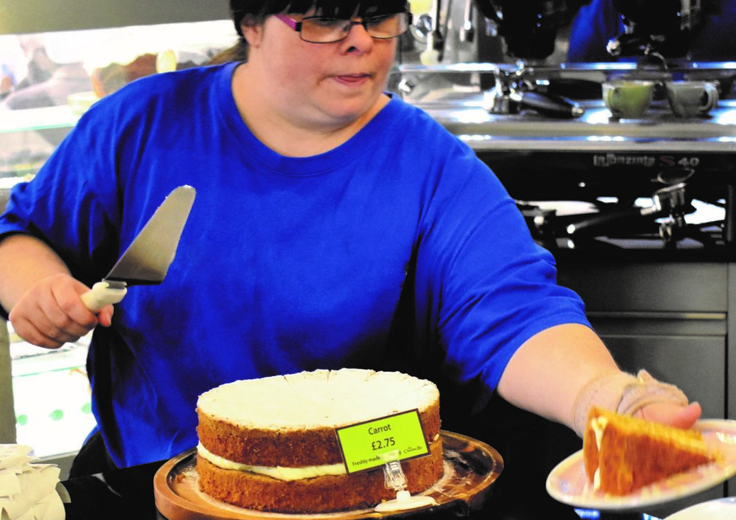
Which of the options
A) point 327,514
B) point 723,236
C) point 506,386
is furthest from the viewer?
point 723,236

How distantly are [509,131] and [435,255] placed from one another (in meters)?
1.29

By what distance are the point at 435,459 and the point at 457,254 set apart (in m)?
0.55

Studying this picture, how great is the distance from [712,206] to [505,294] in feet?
5.42

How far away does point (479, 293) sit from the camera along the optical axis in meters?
1.67

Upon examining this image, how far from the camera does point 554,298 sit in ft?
5.17

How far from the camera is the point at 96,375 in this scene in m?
1.95

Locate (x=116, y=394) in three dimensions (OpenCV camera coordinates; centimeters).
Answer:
(-43, 23, 193)

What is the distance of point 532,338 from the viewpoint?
1.51 metres

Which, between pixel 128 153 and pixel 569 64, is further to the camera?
pixel 569 64

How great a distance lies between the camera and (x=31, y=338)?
5.02 ft

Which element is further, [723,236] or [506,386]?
[723,236]

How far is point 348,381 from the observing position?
4.75ft

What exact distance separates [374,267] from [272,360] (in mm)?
227

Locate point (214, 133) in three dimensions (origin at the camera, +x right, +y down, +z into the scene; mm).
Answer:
(-257, -212, 1888)

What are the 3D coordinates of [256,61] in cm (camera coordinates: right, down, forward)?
(-18, -32, 186)

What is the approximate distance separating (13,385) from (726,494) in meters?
1.89

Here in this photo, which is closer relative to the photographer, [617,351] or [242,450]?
[242,450]

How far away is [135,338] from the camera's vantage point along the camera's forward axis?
188cm

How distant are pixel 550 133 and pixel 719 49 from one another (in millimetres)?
507

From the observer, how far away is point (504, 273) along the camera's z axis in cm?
168

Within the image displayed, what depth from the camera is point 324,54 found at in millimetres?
1714

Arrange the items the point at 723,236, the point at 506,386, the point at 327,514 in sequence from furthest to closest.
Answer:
the point at 723,236 > the point at 506,386 > the point at 327,514
